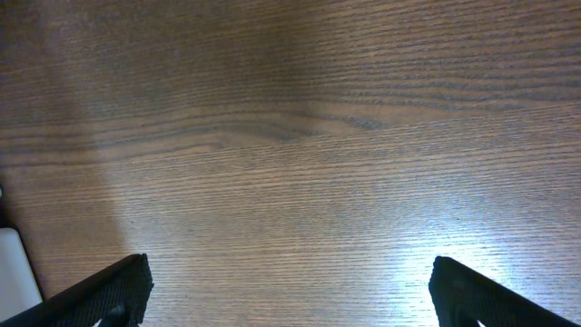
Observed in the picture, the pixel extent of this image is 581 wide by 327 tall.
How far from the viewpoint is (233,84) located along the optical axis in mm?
183

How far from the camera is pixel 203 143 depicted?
0.19m

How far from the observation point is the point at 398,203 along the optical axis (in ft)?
0.59

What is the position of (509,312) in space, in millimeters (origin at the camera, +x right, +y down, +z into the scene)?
(47, 32, 62)

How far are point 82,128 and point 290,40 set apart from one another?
0.15 metres

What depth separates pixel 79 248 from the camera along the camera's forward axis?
0.717 ft

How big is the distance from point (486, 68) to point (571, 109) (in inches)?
1.95

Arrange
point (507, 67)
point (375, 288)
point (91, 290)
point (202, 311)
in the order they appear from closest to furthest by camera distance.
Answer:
point (91, 290), point (507, 67), point (375, 288), point (202, 311)

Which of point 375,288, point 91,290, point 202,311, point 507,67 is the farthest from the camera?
point 202,311

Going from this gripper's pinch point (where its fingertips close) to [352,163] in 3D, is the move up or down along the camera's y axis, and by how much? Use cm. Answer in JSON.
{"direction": "up", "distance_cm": 3.4}

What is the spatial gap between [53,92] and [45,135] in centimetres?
3.2

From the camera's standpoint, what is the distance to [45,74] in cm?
20.1

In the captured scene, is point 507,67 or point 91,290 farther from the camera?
point 507,67

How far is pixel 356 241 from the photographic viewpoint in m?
0.19

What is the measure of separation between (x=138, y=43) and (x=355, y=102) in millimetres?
142

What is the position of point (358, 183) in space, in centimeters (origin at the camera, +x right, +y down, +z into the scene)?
(4.3, 1.3, 18.1)

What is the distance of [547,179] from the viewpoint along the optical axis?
165 millimetres

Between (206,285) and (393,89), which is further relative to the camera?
(206,285)

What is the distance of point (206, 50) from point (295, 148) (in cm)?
8.2

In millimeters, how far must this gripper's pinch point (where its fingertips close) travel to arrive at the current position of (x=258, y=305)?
129

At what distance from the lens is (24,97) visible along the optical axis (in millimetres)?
206

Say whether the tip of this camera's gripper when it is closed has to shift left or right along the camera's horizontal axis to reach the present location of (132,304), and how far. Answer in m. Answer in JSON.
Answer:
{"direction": "left", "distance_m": 0.045}

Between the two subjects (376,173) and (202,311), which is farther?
(202,311)

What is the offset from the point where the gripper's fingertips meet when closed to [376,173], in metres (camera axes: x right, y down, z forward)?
(0.054, -0.028, 0.083)

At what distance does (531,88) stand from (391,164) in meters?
0.08

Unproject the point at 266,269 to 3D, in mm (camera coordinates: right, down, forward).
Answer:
(-14, 72, 199)

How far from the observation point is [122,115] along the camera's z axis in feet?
0.65
